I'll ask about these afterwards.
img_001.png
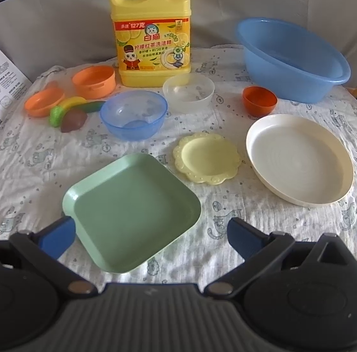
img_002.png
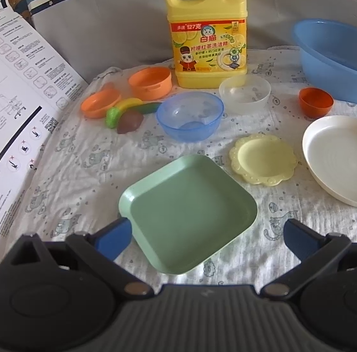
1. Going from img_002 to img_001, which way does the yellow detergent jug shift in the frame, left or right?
left
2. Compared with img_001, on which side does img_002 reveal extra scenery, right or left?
left
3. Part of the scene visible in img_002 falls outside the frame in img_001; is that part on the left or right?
left
